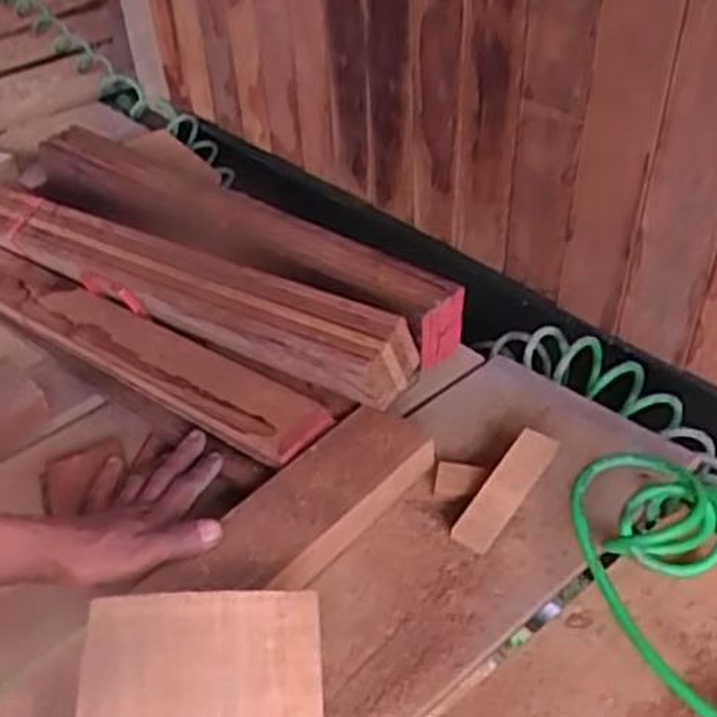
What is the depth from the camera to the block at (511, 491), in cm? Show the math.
Edges: (544, 434), (465, 546)
Physical size parallel to the image plane ~ 10.4 cm
Size in pixels = sqrt((544 - 465)**2 + (546 - 434)**2) = 137 px
Focal length ~ 820 px
Distance = focal length * physical size / size in pixels = 820 * 10.4 / 137 = 62.2 cm
